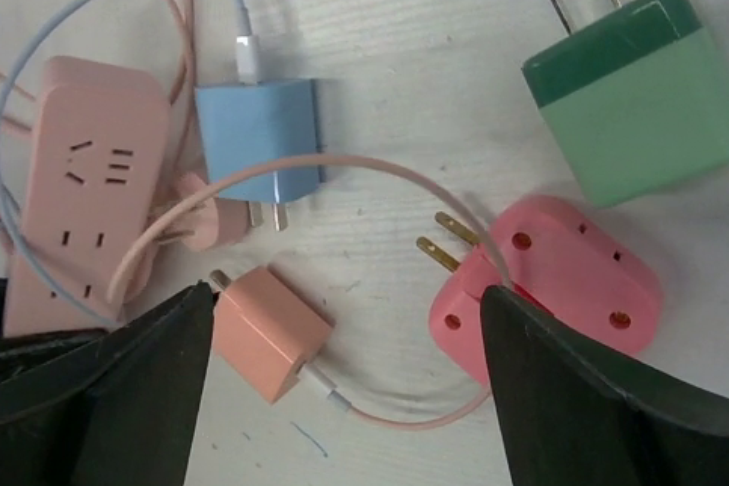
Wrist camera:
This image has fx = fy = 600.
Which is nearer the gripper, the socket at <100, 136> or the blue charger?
The blue charger.

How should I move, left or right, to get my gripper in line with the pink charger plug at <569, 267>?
Right.

